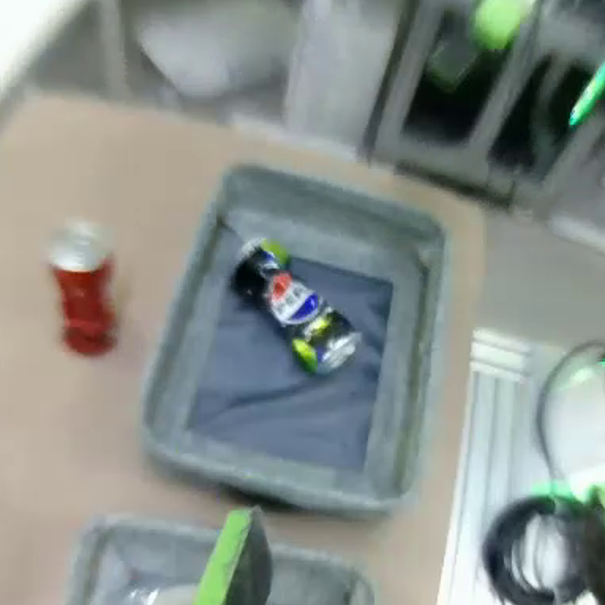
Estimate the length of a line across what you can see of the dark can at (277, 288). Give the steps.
Physical span ~ 13.8 cm
Edges: (242, 249), (343, 362)
Span in pixels = sqrt((343 - 242)**2 + (362 - 249)**2) = 152 px
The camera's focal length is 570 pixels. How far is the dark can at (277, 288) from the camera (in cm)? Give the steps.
Depth = focal length * physical span / span in pixels = 570 * 13.8 / 152 = 51.8 cm
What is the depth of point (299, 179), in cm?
51.2
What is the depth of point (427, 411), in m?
0.454
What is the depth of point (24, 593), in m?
0.416
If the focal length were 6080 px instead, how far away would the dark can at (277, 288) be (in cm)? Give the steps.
Depth = focal length * physical span / span in pixels = 6080 * 13.8 / 152 = 552.0 cm
